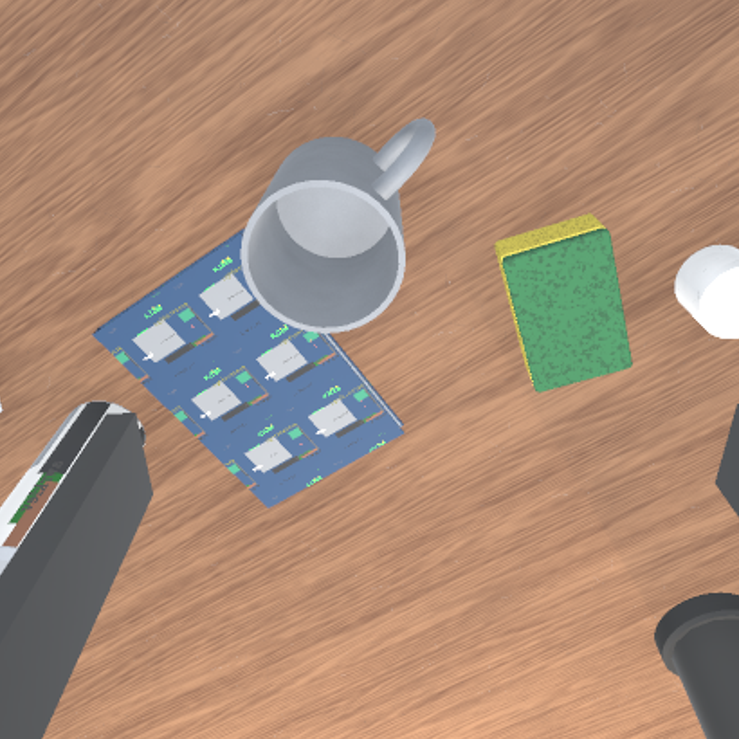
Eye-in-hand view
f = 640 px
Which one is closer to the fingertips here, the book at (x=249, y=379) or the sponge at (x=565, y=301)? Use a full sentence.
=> Of the book at (x=249, y=379) and the sponge at (x=565, y=301), the one with less distance to the fingertips is the sponge.
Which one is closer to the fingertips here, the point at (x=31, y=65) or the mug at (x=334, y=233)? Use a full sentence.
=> Of the point at (x=31, y=65) and the mug at (x=334, y=233), the one with less distance to the fingertips is the mug at (x=334, y=233).
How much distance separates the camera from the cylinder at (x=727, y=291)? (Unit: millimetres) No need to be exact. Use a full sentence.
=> Along the camera's viewing axis, the cylinder at (x=727, y=291) is 367 mm out.
